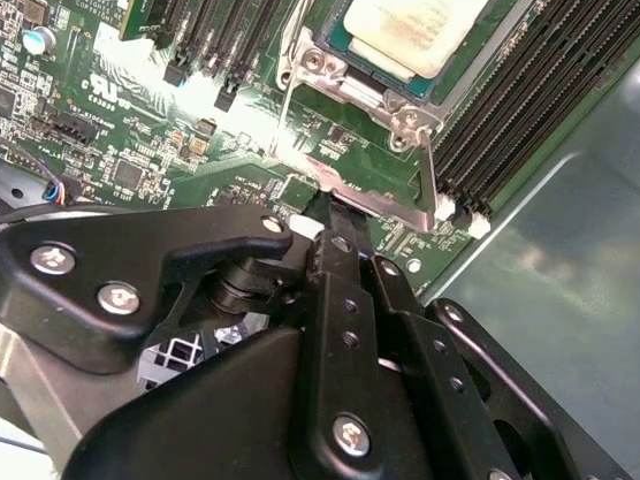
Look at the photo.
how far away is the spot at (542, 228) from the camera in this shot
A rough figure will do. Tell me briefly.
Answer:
Roughly 8 inches from the viewpoint.
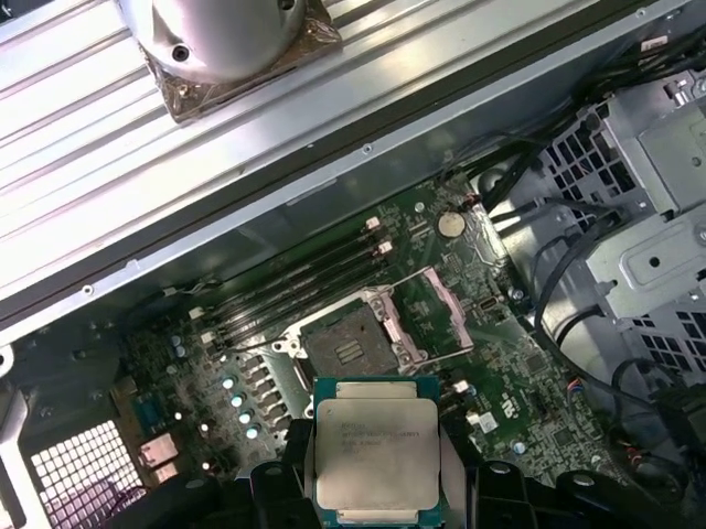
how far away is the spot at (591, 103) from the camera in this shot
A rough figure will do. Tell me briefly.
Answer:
Roughly 11 inches from the viewpoint.
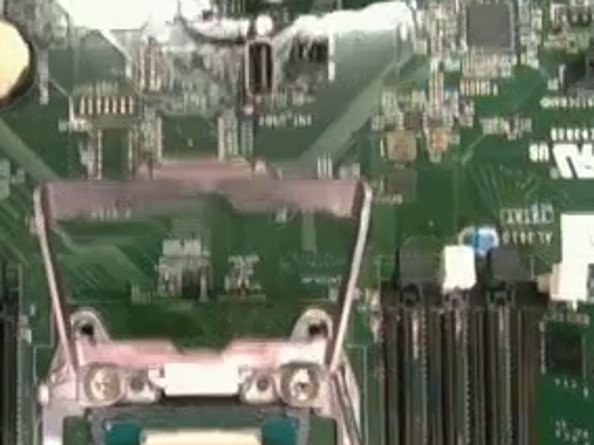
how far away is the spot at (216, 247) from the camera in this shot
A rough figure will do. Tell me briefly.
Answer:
Roughly 8 inches from the viewpoint.
